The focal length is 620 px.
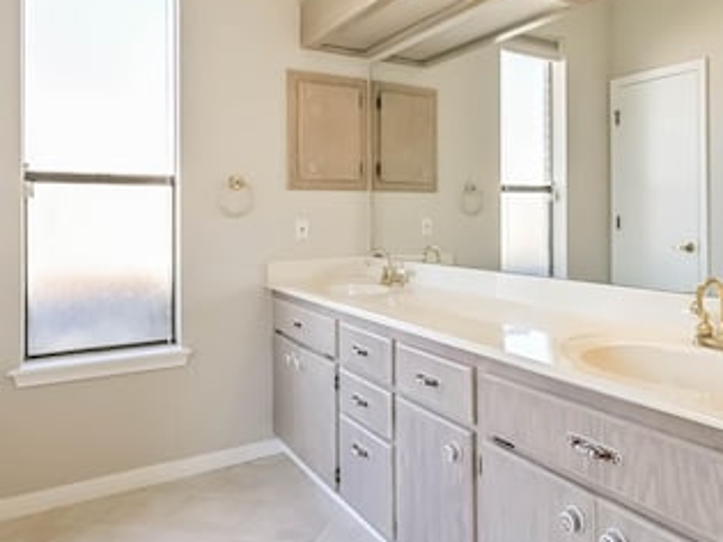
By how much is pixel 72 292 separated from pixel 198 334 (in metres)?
0.55

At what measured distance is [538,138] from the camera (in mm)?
2186

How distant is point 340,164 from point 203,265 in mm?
837

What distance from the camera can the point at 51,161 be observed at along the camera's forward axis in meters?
2.71

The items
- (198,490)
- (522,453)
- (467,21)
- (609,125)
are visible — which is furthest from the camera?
(198,490)

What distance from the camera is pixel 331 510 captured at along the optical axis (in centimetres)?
262

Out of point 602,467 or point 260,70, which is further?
point 260,70

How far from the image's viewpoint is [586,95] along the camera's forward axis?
197 cm

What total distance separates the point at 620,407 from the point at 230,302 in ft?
7.10

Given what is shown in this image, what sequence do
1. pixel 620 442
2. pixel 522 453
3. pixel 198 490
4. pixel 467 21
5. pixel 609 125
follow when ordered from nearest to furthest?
pixel 620 442 < pixel 522 453 < pixel 609 125 < pixel 467 21 < pixel 198 490

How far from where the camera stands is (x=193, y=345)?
3.01 meters

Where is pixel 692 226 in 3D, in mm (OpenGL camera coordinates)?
(936, 126, -1640)

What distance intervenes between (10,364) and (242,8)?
1810 mm

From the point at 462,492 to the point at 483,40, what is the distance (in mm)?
1702

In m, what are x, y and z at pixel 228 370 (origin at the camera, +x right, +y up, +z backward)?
(-0.60, -0.45, -3.10)

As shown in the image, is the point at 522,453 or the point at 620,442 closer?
the point at 620,442

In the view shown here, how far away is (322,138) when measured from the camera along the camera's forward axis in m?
3.16

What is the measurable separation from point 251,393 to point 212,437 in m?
0.25

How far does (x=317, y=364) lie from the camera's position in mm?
2671

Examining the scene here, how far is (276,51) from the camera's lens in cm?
304

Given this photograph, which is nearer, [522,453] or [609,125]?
[522,453]

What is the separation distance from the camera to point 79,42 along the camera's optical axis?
107 inches

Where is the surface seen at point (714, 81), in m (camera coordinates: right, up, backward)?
(0.98, 0.52, -1.55)
